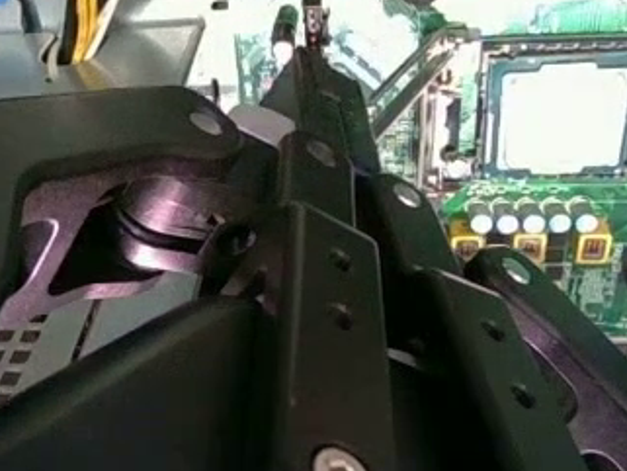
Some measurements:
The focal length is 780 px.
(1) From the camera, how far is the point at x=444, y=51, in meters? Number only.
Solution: 0.203
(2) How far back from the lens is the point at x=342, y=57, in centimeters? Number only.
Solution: 20.7
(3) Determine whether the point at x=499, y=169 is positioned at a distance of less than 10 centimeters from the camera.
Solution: nope
